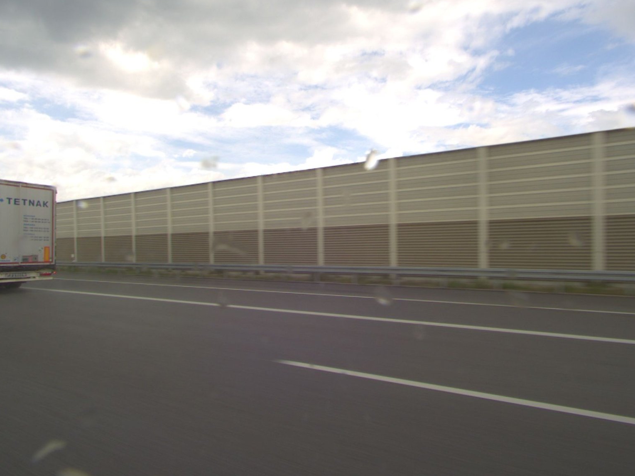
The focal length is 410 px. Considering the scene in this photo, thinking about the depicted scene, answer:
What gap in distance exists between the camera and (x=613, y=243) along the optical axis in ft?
49.6

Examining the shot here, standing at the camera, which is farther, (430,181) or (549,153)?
(430,181)

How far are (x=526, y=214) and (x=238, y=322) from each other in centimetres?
1327

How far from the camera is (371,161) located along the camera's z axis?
2016 cm

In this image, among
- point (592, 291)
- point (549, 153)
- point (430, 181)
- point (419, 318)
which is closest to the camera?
point (419, 318)

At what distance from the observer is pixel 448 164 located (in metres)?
18.3

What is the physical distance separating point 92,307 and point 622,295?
16.3 metres

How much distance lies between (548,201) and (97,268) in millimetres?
29741

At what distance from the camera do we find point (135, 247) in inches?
1172

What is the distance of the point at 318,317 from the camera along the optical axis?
30.1ft

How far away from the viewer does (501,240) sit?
17.0 metres

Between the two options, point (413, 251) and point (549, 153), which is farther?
point (413, 251)

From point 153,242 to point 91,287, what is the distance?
1257cm

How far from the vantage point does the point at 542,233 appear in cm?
1627

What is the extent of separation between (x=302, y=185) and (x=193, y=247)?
9.02 metres

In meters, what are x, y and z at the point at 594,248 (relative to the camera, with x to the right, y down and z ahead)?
(10.30, 0.38, 15.43)

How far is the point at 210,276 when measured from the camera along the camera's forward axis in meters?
23.3

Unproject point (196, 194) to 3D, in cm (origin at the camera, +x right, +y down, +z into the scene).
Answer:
(-797, -273, 2659)

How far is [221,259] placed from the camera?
992 inches

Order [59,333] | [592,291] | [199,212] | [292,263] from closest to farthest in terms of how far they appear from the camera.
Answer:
1. [59,333]
2. [592,291]
3. [292,263]
4. [199,212]

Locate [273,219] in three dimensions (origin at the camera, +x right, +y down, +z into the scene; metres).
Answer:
(-2.51, -1.01, 23.31)

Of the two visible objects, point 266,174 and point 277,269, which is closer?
point 277,269

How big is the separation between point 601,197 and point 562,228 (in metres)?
1.63
